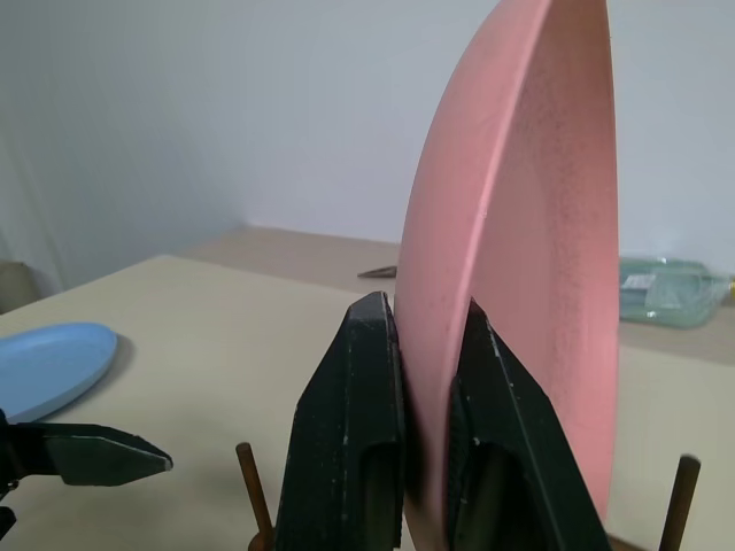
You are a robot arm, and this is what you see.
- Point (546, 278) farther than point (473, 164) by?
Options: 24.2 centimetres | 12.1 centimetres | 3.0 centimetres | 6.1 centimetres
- 12.1 centimetres
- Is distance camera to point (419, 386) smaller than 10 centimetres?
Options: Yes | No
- Yes
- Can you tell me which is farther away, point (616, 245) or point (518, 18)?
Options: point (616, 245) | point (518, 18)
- point (616, 245)
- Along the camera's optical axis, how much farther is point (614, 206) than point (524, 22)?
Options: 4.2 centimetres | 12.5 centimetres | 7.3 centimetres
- 12.5 centimetres
